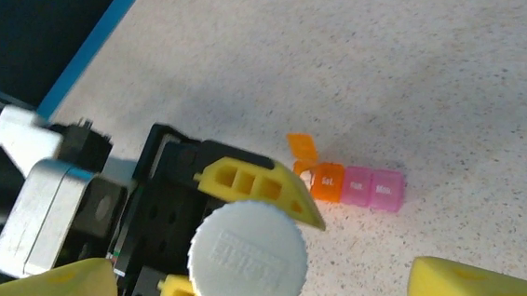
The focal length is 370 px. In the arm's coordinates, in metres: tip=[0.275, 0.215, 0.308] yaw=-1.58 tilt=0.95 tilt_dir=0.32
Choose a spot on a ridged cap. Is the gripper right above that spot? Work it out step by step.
Ridged cap: pixel (247, 259)
Where the gripper would land: (300, 281)
Error right in the picture ~ -0.016 m
Error up in the picture ~ 0.008 m
Picture right, in the arm's axes = (cos(yaw), sin(yaw)) = (cos(-1.58), sin(-1.58)) = (-0.009, -1.000)
Picture up, in the arm's axes = (-sin(yaw), cos(yaw)) = (1.000, -0.009)
Move = error right * picture right + error up * picture up = -0.016 * (-0.009, -1.000) + 0.008 * (1.000, -0.009) = (0.008, 0.016) m
New position = tip + move = (0.275, 0.215) + (0.008, 0.016) = (0.283, 0.231) m
Length of the move = sqrt(0.008**2 + 0.016**2) = 0.018 m
Lined up (within 0.02 m)? 0.018 < 0.02, so yes
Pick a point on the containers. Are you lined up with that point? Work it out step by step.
Containers: pixel (357, 189)
Where the gripper would land: (300, 281)
Error right in the picture ~ -0.016 m (measured parallel to the ground, though from here the point appears right of the landing spot)
Error up in the picture ~ 0.098 m
Picture right, in the arm's axes = (cos(yaw), sin(yaw)) = (cos(-1.58), sin(-1.58)) = (-0.009, -1.000)
Picture up, in the arm's axes = (-sin(yaw), cos(yaw)) = (1.000, -0.009)
Move = error right * picture right + error up * picture up = -0.016 * (-0.009, -1.000) + 0.098 * (1.000, -0.009) = (0.098, 0.015) m
New position = tip + move = (0.275, 0.215) + (0.098, 0.015) = (0.373, 0.230) m
Length of the move = sqrt(0.098**2 + 0.015**2) = 0.099 m
Lined up (within 0.02 m)? 0.099 >= 0.02, so no
